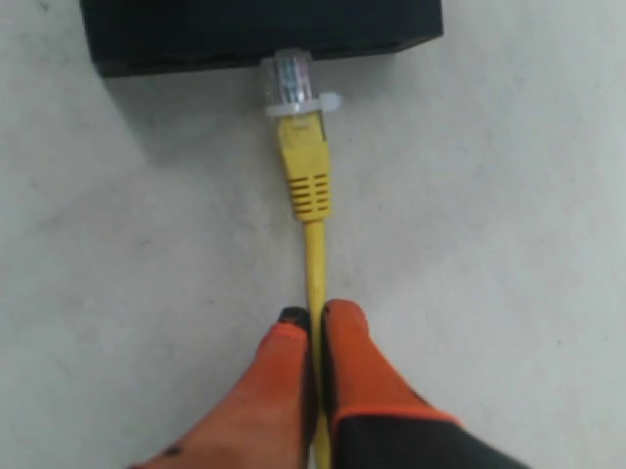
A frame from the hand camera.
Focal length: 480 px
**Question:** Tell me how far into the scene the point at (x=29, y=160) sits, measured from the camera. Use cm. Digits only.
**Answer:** 11.6

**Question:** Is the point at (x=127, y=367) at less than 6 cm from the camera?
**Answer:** No.

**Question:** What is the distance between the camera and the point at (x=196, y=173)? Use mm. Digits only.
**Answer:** 130

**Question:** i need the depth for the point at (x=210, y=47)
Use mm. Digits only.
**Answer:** 102

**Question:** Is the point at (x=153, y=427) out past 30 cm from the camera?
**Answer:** No.

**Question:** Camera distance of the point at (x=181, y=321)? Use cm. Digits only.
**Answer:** 13.3

